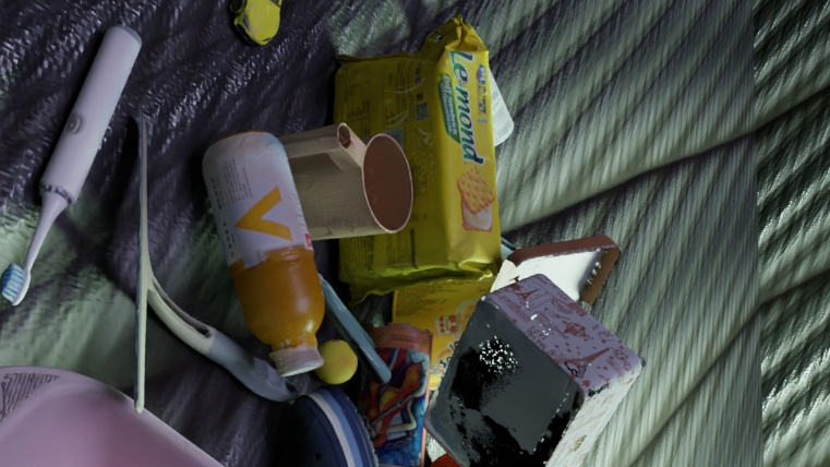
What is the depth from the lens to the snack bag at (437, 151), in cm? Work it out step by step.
Opposite edges: (456, 16), (472, 276)
Physical size across the line of sight ~ 24.0 cm
Size in the image = sqrt((472 - 456)**2 + (276 - 16)**2) = 260 px
Focal length ~ 1000 px
Distance from the camera = focal length * physical size / size in the image = 1000 * 24.0 / 260 = 92.3 cm
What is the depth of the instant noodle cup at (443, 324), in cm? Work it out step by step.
Opposite edges: (494, 273), (427, 396)
Physical size across the line of sight ~ 14.8 cm
Size in the image = sqrt((494 - 427)**2 + (396 - 273)**2) = 140 px
Distance from the camera = focal length * physical size / size in the image = 1000 * 14.8 / 140 = 105.7 cm
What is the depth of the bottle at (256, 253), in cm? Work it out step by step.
Opposite edges: (235, 134), (304, 373)
Physical size across the line of sight ~ 19.4 cm
Size in the image = sqrt((304 - 235)**2 + (373 - 134)**2) = 249 px
Distance from the camera = focal length * physical size / size in the image = 1000 * 19.4 / 249 = 77.9 cm
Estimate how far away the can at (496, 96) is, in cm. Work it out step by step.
Opposite edges: (442, 26), (512, 134)
Physical size across the line of sight ~ 14.8 cm
Size in the image = sqrt((512 - 442)**2 + (134 - 26)**2) = 129 px
Distance from the camera = focal length * physical size / size in the image = 1000 * 14.8 / 129 = 114.7 cm
